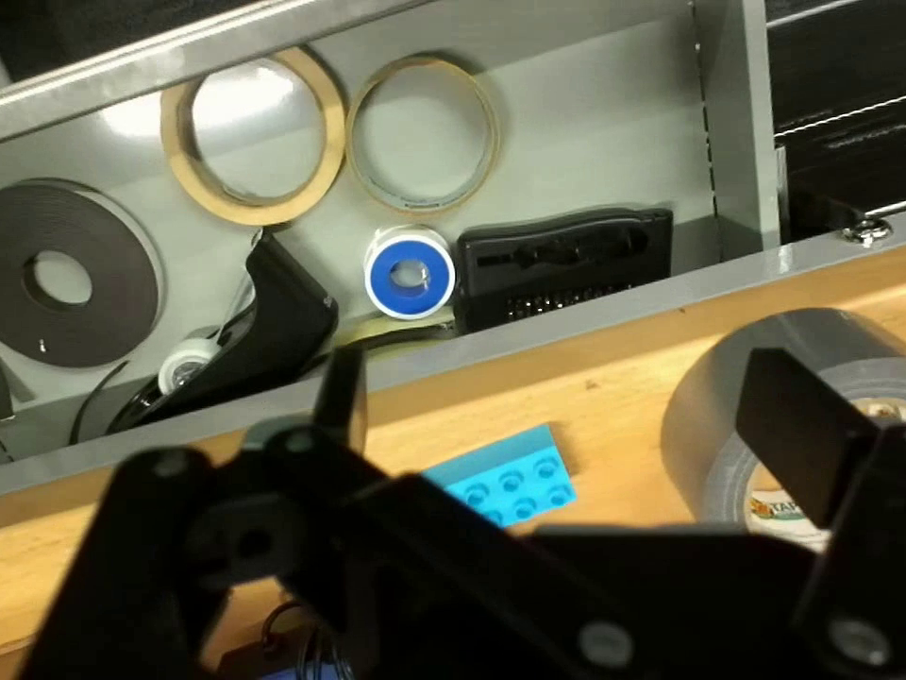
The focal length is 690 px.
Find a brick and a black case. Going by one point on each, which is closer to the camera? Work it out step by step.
Brick: pixel (511, 477), depth: about 30.0 cm
Black case: pixel (565, 264), depth: about 41.0 cm
Depths: 30.0 < 41.0
Answer: brick
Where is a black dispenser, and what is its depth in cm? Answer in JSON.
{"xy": [249, 331], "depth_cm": 39.6}
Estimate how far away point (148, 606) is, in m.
0.080
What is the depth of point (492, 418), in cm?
30.8
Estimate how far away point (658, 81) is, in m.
0.384
